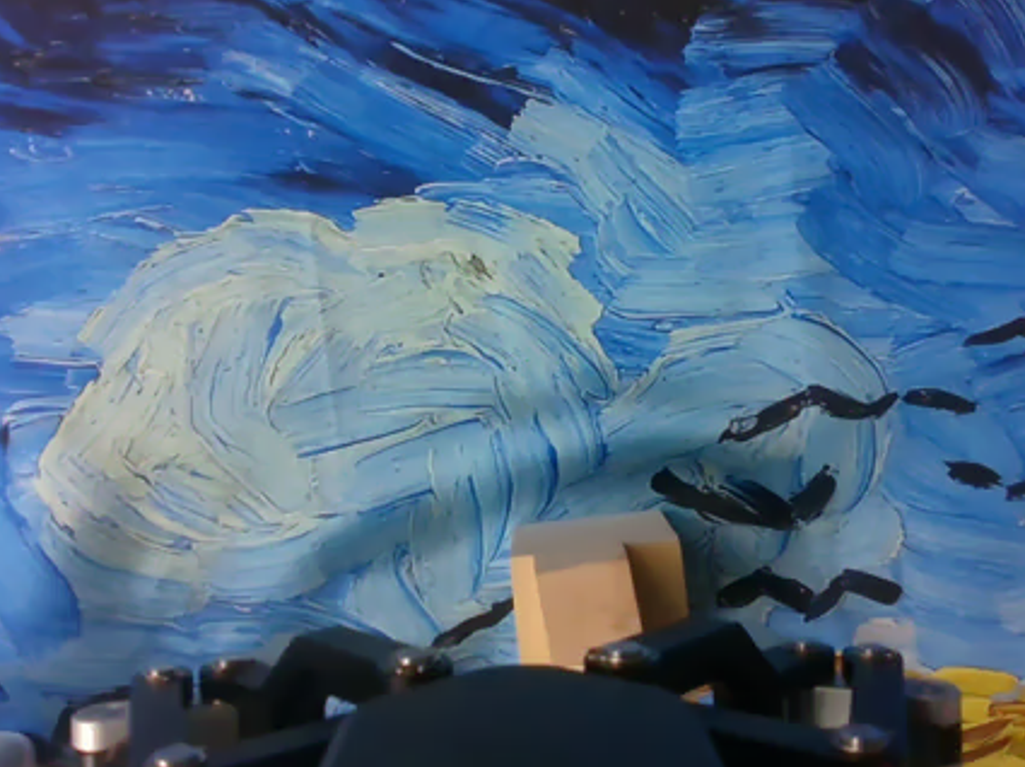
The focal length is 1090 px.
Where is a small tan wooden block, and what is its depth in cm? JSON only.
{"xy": [596, 575], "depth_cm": 33.9}
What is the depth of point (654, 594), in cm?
36.1
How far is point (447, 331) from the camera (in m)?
0.423
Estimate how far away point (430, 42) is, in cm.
42.4
